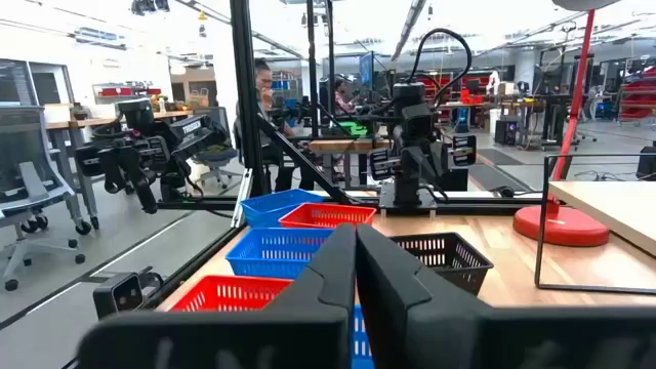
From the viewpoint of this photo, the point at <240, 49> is 744 millimeters away.
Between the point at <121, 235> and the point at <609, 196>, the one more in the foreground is the point at <609, 196>.
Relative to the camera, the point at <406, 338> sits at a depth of 65 millimeters.
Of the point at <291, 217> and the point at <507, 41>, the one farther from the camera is the point at <507, 41>.
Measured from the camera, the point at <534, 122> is 4218 millimeters away.
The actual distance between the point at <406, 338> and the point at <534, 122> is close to 4986 millimeters.
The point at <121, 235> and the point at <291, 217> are 2358 millimeters apart.
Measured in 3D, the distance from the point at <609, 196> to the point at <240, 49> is 709 millimeters.
